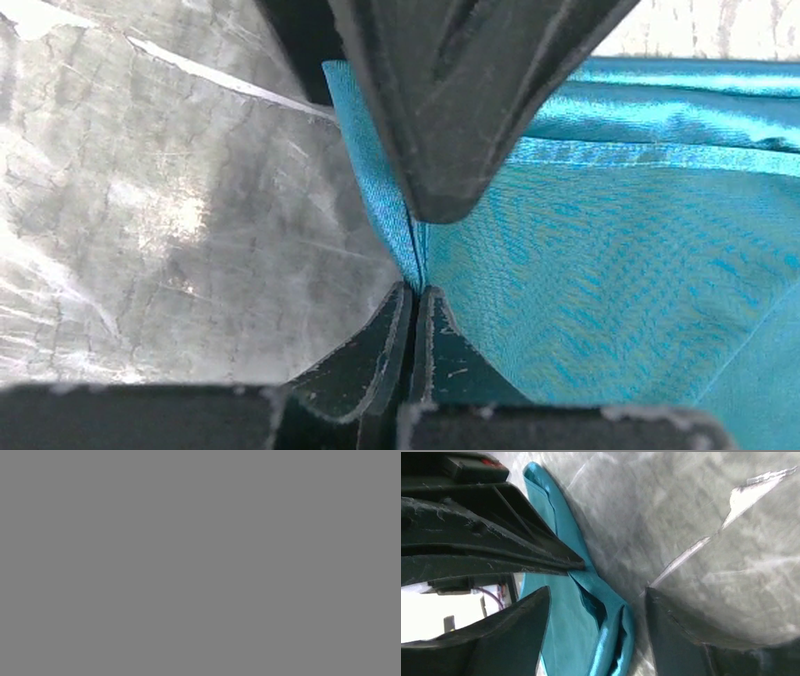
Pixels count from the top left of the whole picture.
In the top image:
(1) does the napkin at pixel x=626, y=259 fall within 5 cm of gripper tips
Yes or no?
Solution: no
